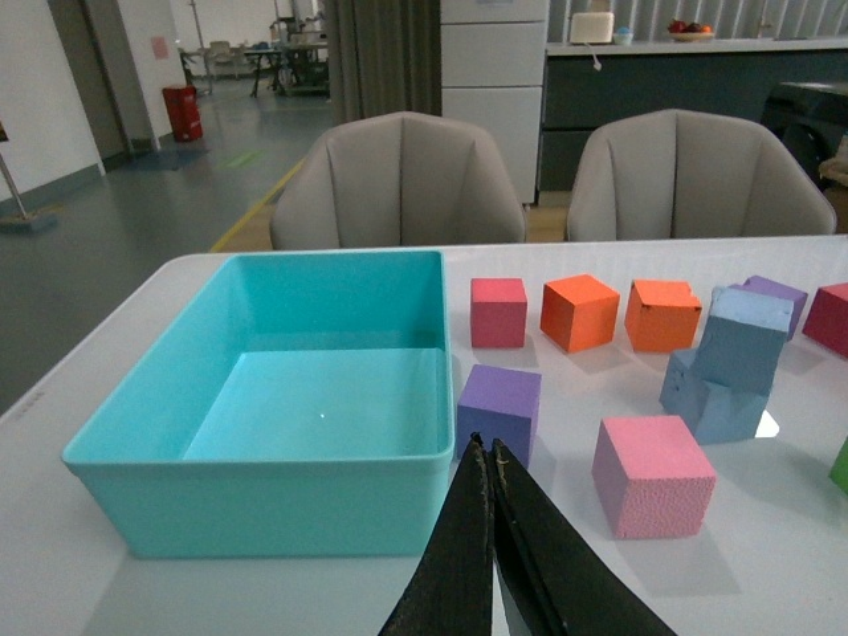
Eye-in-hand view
**If they were exactly equal in size, which would fill more of the frame: the orange cube at x=578, y=305 or the pink foam cube at x=652, y=471?
A) the orange cube
B) the pink foam cube**
B)

**Leaving out the nearer of the orange cube at x=578, y=305 and the pink foam cube at x=652, y=471 to the camera, is the orange cube at x=578, y=305 the one left?
A) yes
B) no**
A)

**If this picture were rotated 90 degrees counterclockwise, which of the orange cube at x=578, y=305 or the pink foam cube at x=652, y=471 would be further left?
A) the orange cube
B) the pink foam cube**
A)

